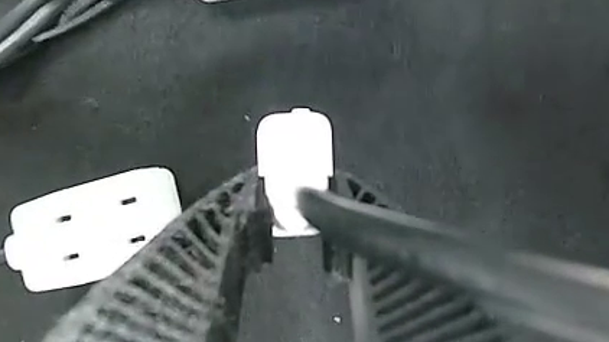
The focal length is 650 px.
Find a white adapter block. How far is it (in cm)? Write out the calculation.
Position in the image: (72, 237)
Edge pixels: (7, 255), (180, 207)
Size in the image = √((180 - 7)² + (255 - 207)²) = 180 px
Real size ≈ 5.5 cm
Depth = focal length · real size / size in the image = 650 · 5.5 / 180 = 19.9 cm
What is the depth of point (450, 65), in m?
0.206
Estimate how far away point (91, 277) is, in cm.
19.9
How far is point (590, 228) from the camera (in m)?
0.198
